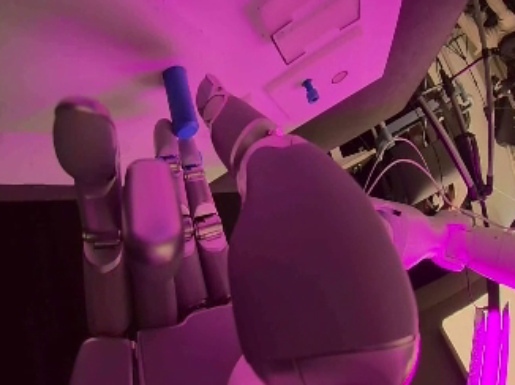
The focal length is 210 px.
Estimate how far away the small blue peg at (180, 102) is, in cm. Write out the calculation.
True size ≈ 4.2 cm
Endpoints: (173, 66), (187, 139)
Size in the image = sqrt((187 - 173)^2 + (139 - 66)^2) = 74 px
Distance = focal length * true size / size in the image = 210 * 4.2 / 74 = 11.9 cm
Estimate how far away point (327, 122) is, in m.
0.410
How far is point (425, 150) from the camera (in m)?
1.147
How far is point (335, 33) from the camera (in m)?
0.166
